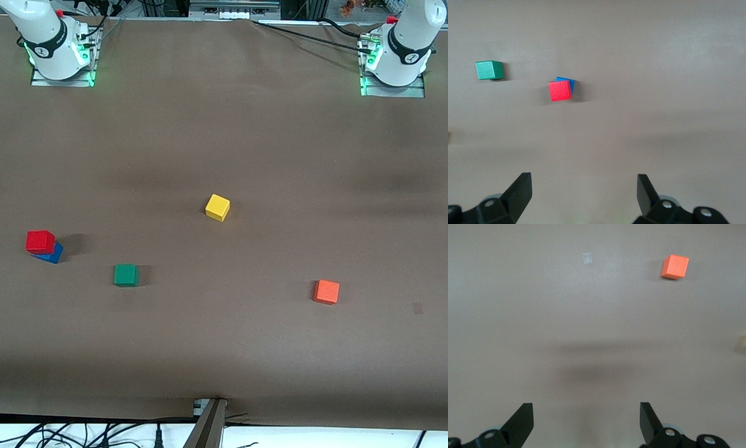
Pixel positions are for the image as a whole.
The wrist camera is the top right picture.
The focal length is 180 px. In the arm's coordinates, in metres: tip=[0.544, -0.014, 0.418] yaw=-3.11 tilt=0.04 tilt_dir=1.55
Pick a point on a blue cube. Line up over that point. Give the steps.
Blue cube: at (572, 85)
Going straight down, the gripper lands at: (593, 110)
Offset right in the image ≈ -0.060 m
Offset up in the image ≈ 0.081 m
Image right, in the arm's axes = (cos(yaw), sin(yaw)) = (cos(-3.11), sin(-3.11)) = (-1.000, -0.032)
Image up, in the arm's axes = (-sin(yaw), cos(yaw)) = (0.032, -1.000)
Move = offset right × image right + offset up × image up = -0.060 × (-1.000, -0.032) + 0.081 × (0.032, -1.000) = (0.063, -0.079) m
Goal = tip + move = (0.544, -0.014) + (0.063, -0.079) = (0.607, -0.093) m
Distance to move = √(0.063² + (-0.079)²) = 0.101 m
Lined up before the move (within 0.02 m)? 0.101 ≥ 0.02, so no
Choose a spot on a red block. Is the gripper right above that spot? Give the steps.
Red block: at (560, 91)
Going straight down, the gripper lands at: (593, 110)
Offset right in the image ≈ -0.086 m
Offset up in the image ≈ 0.067 m
Image right, in the arm's axes = (cos(yaw), sin(yaw)) = (cos(-3.11), sin(-3.11)) = (-1.000, -0.032)
Image up, in the arm's axes = (-sin(yaw), cos(yaw)) = (0.032, -1.000)
Move = offset right × image right + offset up × image up = -0.086 × (-1.000, -0.032) + 0.067 × (0.032, -1.000) = (0.088, -0.064) m
Goal = tip + move = (0.544, -0.014) + (0.088, -0.064) = (0.632, -0.078) m
Distance to move = √(0.088² + (-0.064)²) = 0.109 m
Lined up (within 0.02 m)? 0.109 ≥ 0.02, so no
